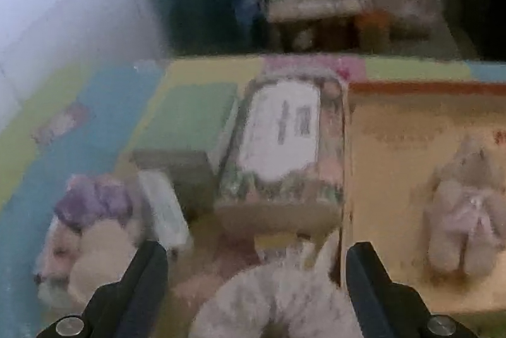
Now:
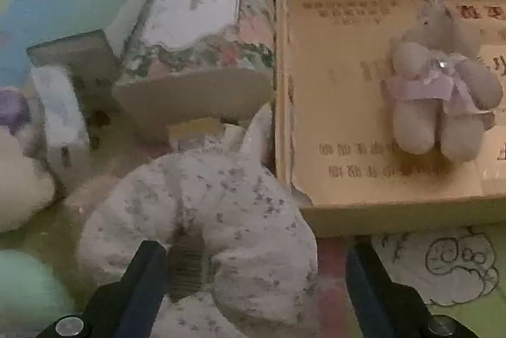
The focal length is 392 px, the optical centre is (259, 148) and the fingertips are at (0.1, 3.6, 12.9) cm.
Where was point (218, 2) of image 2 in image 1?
[301, 139]
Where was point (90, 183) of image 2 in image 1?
[196, 279]
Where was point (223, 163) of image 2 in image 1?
[304, 279]
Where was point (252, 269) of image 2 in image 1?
out of view
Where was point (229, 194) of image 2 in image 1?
[310, 304]
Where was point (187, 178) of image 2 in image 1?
[279, 289]
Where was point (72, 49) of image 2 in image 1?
[177, 161]
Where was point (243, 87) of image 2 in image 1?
[320, 217]
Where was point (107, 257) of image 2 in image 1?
out of view
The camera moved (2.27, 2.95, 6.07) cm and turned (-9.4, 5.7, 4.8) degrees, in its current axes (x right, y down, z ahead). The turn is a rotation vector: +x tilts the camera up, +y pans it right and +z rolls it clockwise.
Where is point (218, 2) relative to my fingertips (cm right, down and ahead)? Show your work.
Same point in image 1: (301, 139)
Lens distortion: too large to triangulate
Depth by eye ≈ 20.9 cm
Right of the camera ≈ -2.3 cm
Down from the camera ≈ -8.2 cm
Offset = (right, down, depth) - fingertips = (-2.3, -8.2, 20.9) - (0.1, 3.6, 12.9) = (-2.4, -11.8, 8.0) cm
Would the fingertips close on that exact spot? no
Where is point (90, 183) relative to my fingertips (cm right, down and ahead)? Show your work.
Same point in image 1: (196, 279)
Lens distortion: too large to triangulate
Depth by eye ≈ 17.2 cm
Right of the camera ≈ -8.0 cm
Down from the camera ≈ 1.6 cm
Offset = (right, down, depth) - fingertips = (-8.0, 1.6, 17.2) - (0.1, 3.6, 12.9) = (-8.1, -2.0, 4.3) cm
Would the fingertips close on that exact spot? no
